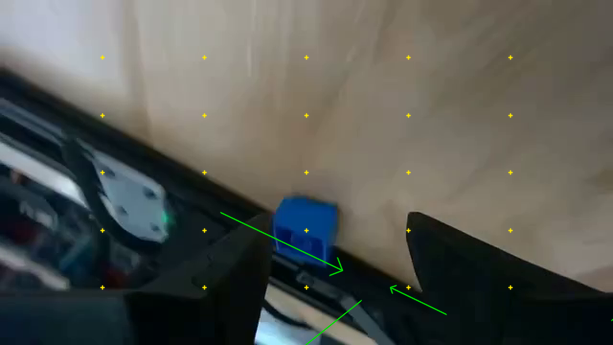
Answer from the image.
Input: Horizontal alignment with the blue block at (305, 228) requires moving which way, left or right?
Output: Left
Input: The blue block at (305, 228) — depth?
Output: Roughly 168 millimeters
